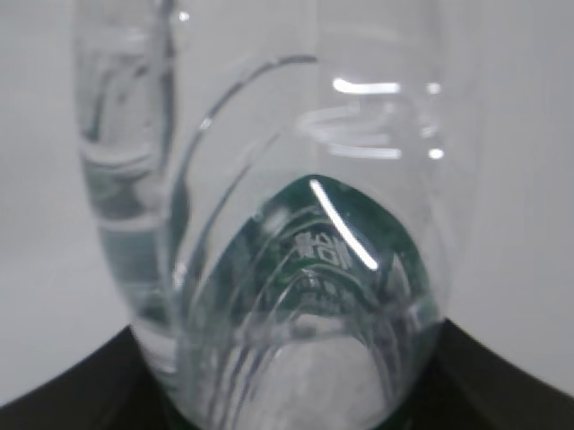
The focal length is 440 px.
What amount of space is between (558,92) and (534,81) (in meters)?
0.016

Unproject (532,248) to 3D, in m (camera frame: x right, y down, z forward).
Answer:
(0.162, 0.033, 0.295)

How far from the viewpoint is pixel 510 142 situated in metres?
0.300

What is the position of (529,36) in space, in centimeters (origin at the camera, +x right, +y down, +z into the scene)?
(16.0, -10.8, 29.4)

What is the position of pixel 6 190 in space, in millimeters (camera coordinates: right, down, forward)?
(-185, -6, 292)

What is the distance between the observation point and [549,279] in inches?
11.47

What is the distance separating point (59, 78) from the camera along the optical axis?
0.307 meters

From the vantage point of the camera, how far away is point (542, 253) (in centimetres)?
29.4

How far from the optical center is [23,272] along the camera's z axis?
308 millimetres

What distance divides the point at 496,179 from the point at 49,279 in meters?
0.316

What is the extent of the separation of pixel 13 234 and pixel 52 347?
0.279 feet

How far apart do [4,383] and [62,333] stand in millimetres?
49

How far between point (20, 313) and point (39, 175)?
98mm

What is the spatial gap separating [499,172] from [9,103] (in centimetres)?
32.5

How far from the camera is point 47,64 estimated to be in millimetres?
303

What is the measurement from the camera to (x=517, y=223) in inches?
11.74

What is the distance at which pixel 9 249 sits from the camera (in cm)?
29.9

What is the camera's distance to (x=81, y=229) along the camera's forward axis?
317 millimetres
